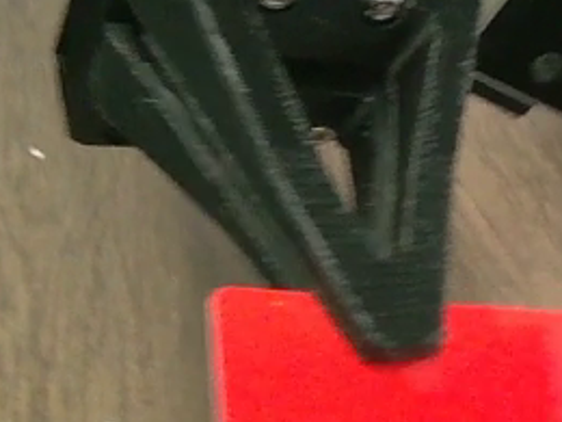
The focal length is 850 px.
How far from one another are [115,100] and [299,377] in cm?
6.8

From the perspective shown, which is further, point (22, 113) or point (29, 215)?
point (22, 113)

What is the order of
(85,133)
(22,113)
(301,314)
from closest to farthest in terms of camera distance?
1. (301,314)
2. (85,133)
3. (22,113)

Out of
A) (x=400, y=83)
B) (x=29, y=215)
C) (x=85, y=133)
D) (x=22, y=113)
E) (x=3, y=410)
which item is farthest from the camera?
(x=22, y=113)

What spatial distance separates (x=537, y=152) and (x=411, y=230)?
0.496 metres

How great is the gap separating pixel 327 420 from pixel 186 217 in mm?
274

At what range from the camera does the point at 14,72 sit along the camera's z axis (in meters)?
0.419

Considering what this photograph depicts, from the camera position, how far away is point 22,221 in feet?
1.155

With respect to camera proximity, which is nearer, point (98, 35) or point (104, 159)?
point (98, 35)

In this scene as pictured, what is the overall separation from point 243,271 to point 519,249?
196 millimetres

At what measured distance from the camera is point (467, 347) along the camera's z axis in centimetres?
14.2

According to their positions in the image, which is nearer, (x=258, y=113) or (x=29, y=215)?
(x=258, y=113)

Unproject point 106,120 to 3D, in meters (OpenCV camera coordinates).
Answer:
(-0.033, -0.017, 0.170)

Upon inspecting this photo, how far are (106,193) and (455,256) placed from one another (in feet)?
0.621

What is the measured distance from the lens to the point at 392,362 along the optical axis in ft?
0.439

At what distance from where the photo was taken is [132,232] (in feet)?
1.221

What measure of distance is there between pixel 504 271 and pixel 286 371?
36.6 cm

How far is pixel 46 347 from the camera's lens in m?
0.313

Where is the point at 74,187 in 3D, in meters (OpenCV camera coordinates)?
(-0.086, -0.010, 0.379)

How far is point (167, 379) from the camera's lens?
32.2 cm

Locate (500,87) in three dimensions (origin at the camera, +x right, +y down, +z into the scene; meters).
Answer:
(0.056, -0.031, 0.209)

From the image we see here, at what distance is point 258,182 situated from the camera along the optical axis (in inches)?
5.44

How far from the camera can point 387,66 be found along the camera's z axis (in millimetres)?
167
